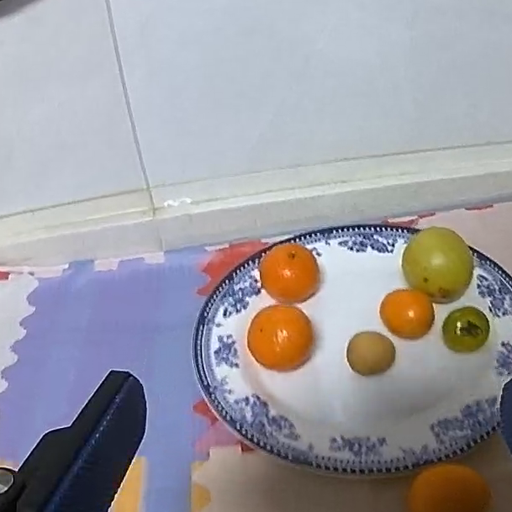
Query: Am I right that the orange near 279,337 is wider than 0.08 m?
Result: no
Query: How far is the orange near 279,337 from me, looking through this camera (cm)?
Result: That's 29.3 cm.
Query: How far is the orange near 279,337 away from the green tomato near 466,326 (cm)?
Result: Close to 11.0 cm.
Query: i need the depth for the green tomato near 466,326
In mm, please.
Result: The green tomato near 466,326 sits about 295 mm away.
